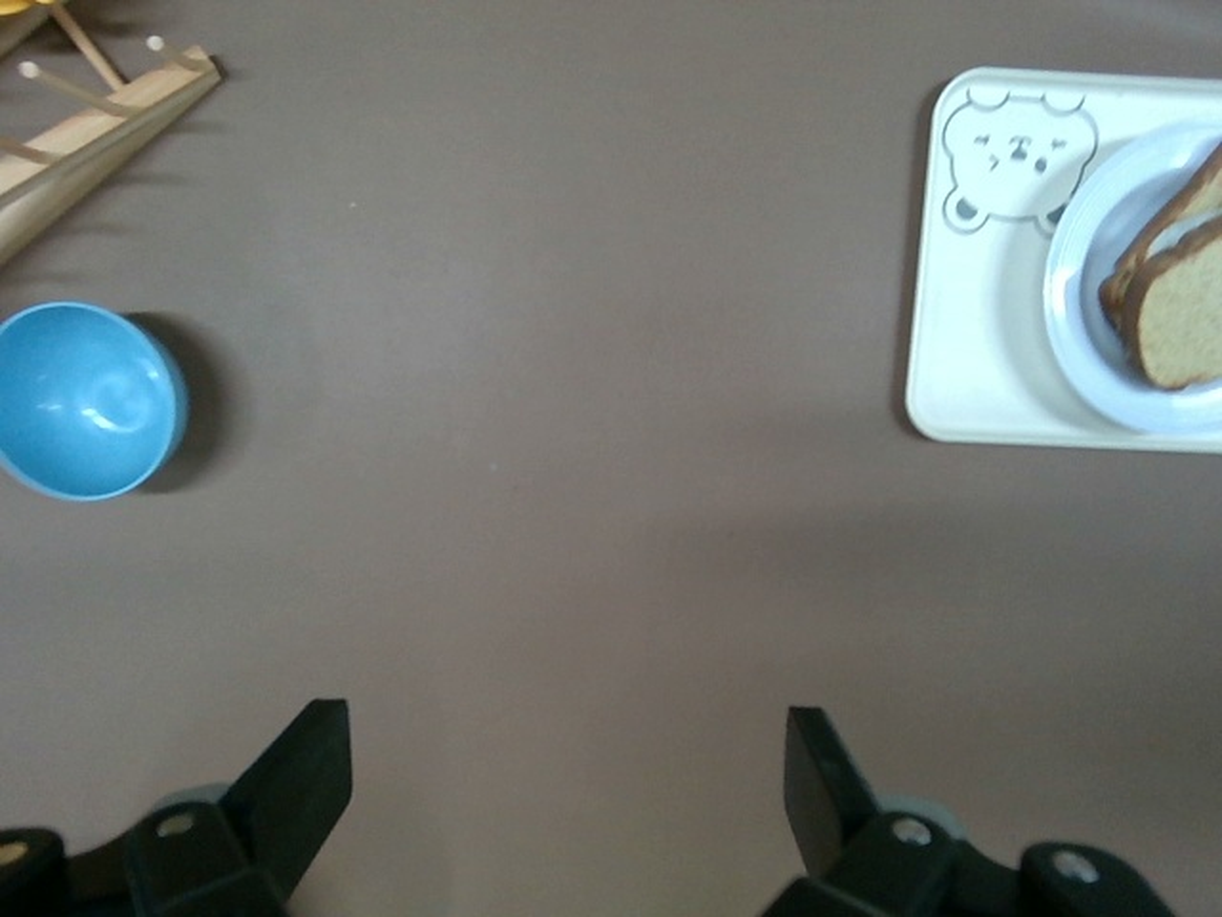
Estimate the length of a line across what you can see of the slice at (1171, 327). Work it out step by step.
Real span ≈ 9.9 cm
Endpoints: (1171, 249), (1171, 388)
Apparent span = 388 − 249 = 139 px
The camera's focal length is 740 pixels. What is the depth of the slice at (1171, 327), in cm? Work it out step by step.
Distance = focal length × real span / apparent span = 740 × 9.9 / 139 = 52.7 cm
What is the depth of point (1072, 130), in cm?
54.0
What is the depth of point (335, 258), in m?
0.544
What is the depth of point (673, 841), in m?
0.614
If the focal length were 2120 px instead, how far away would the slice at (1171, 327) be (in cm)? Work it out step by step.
Distance = focal length × real span / apparent span = 2120 × 9.9 / 139 = 151.0 cm
